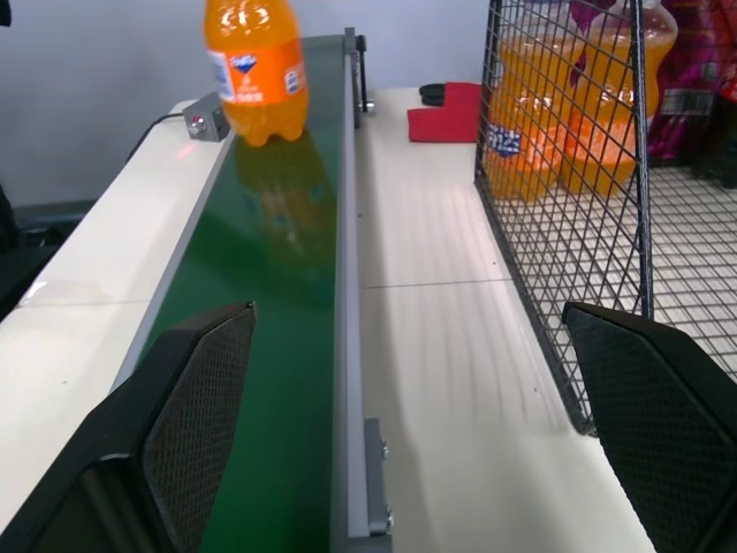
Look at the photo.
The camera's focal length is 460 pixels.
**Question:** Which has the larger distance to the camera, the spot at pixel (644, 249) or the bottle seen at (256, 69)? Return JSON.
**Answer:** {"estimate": "bottle seen at (256, 69)"}

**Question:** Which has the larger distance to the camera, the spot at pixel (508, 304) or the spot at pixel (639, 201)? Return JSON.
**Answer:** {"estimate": "spot at pixel (508, 304)"}

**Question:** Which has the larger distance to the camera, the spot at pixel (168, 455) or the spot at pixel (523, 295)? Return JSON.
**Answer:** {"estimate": "spot at pixel (523, 295)"}

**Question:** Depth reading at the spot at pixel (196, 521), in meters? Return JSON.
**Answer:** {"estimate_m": 0.067}

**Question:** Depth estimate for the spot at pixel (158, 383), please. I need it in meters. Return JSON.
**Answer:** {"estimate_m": 0.064}

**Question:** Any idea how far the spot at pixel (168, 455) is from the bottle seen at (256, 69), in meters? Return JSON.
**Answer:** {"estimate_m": 0.316}

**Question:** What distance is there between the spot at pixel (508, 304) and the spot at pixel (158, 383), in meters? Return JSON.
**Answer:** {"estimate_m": 0.269}

